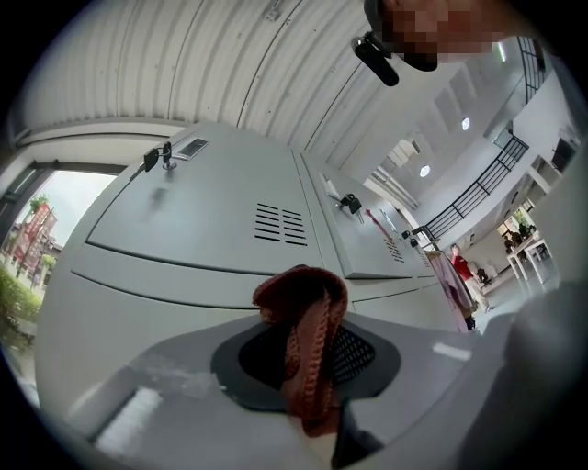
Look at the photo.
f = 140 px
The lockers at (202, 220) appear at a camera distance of 12.7 centimetres.
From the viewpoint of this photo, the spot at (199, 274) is 9.8 centimetres away.
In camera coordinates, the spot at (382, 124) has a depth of 106.1 centimetres.
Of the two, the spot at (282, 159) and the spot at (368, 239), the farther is the spot at (282, 159).
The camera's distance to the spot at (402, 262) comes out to 28.8 centimetres.
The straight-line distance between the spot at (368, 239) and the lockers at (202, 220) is 26.8 centimetres.
